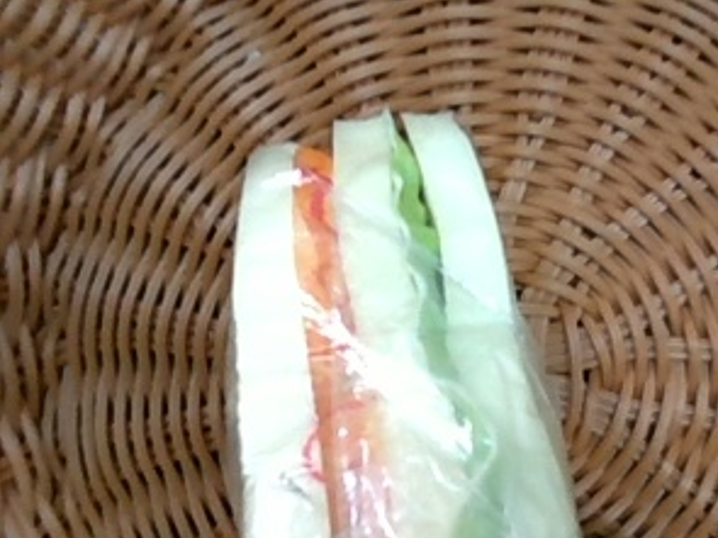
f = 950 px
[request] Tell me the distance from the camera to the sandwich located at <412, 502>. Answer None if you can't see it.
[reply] 13.7 centimeters
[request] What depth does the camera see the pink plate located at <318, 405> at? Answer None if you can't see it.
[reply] None
